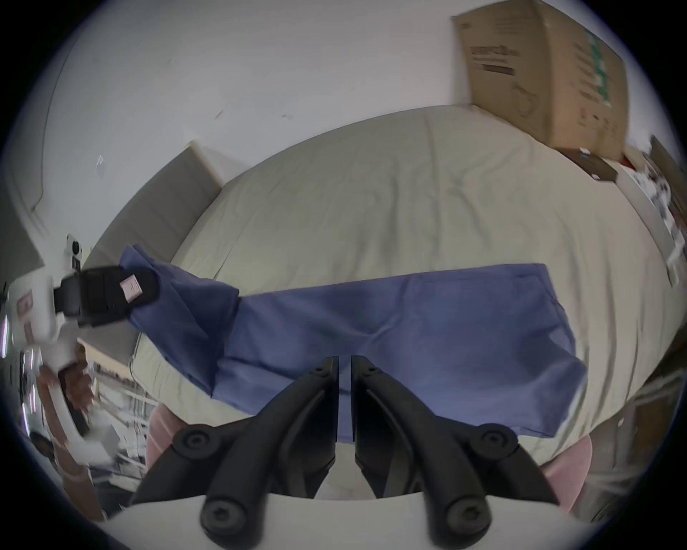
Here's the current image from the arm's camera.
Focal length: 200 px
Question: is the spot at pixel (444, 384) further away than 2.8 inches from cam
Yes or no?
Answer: Yes

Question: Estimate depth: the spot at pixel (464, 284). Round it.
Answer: Approximately 8 inches

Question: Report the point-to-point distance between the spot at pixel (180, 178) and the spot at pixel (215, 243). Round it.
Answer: Approximately 26 inches

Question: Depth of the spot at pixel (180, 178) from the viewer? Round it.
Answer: Approximately 31 inches

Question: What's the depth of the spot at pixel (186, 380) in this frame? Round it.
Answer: Approximately 11 inches

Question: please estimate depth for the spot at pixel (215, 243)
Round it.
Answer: Approximately 22 inches

